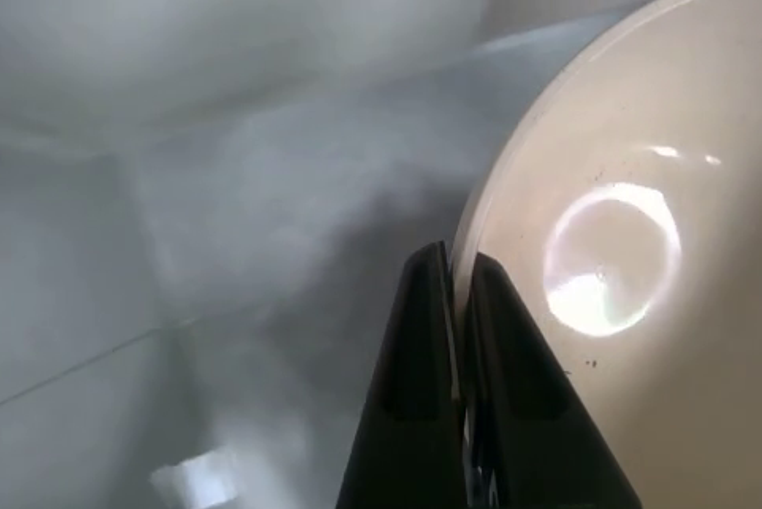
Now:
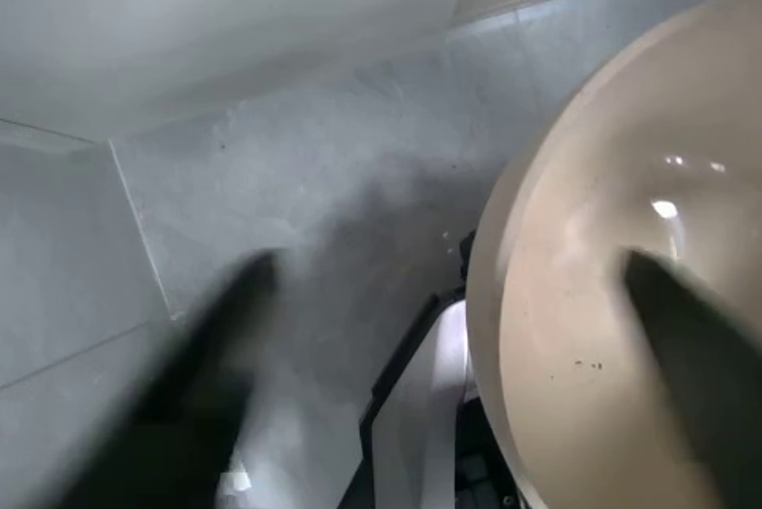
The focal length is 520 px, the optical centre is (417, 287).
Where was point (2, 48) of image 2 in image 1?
[50, 53]
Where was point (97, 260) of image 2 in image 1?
[108, 265]
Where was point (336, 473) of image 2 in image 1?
[338, 483]
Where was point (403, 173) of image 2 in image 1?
[414, 185]
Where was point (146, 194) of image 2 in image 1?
[157, 199]
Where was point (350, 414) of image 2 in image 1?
[351, 424]
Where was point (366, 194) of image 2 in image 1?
[377, 205]
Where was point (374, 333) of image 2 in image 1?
[381, 344]
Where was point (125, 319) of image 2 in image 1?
[134, 324]
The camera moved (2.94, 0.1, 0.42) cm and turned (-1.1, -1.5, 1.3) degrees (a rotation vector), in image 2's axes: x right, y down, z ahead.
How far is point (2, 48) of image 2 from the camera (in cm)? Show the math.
Match in image 1: (50, 53)
Lens distortion: small
Without the rotation = (50, 53) rotated by (1.1, 1.5, -1.3) degrees = (62, 53)
Disparity in x = 62 - 2 = 60 px
Pixels from centre = 62 - 417 = -355 px
Depth = (focal length * move right - pixels from centre * move ahead) / disparity = (520 * 2.94 - (-355) * 0.42) / 60 = (1528.8 - (-149.1)) / 60 = 1677.9 / 60 = 28.0 cm
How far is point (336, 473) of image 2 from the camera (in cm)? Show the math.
Match in image 1: (338, 483)
Lens distortion: small
Without the rotation = (338, 483) rotated by (1.1, 1.5, -1.3) degrees = (357, 473)
Disparity in x = 357 - 336 = 21 px
Pixels from centre = 357 - 417 = -60 px
Depth = (focal length * move right - pixels from centre * move ahead) / disparity = (520 * 2.94 - (-60) * 0.42) / 21 = (1528.8 - (-25.2)) / 21 = 1554 / 21 = 74.0 cm
